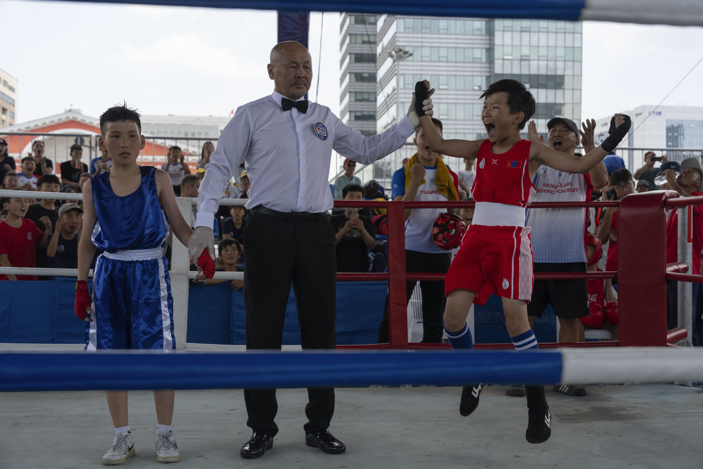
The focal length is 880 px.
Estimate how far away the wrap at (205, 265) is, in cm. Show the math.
Edge pixels: (200, 254), (212, 278)
True size ≈ 10.7 cm
Size in the image = sqrt((212 - 200)^2 + (278 - 254)^2) = 27 px
Distance = focal length * true size / size in the image = 880 * 10.7 / 27 = 348.7 cm
